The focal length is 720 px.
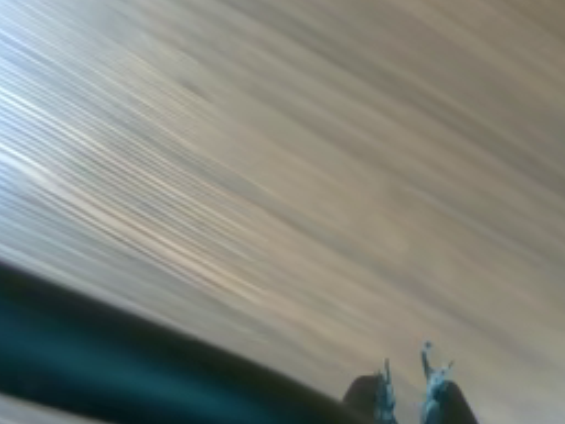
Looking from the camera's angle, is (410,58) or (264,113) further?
(410,58)

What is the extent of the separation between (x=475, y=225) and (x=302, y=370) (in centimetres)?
13.0

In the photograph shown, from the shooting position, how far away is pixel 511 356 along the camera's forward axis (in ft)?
1.318

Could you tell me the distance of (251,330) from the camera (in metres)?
0.371

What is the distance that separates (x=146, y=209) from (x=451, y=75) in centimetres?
19.3

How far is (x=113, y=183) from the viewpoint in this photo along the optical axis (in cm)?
36.7

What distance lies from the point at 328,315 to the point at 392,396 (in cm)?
5.6

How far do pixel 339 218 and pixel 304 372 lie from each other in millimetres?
82

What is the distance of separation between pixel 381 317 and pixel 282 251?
65 millimetres

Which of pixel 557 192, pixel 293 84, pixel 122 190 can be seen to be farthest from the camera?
pixel 557 192

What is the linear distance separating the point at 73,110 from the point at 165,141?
4.5 centimetres

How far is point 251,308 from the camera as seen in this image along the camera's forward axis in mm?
373

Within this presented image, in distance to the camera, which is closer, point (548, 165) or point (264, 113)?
point (264, 113)

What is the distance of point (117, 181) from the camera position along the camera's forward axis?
36.7 cm

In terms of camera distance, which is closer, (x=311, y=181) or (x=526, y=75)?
(x=311, y=181)

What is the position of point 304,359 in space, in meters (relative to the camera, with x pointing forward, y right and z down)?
(0.375, 0.013, 0.075)

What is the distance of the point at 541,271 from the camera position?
0.414 metres

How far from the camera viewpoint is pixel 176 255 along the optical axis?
369 millimetres

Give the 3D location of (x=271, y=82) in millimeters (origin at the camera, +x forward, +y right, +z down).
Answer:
(393, -5, -71)

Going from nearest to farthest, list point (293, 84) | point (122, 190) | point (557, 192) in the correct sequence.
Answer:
point (122, 190) → point (293, 84) → point (557, 192)

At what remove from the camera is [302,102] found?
1.297 feet

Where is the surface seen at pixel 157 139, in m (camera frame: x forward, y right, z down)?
(0.375, -0.061, -0.037)

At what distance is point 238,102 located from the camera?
0.387 meters
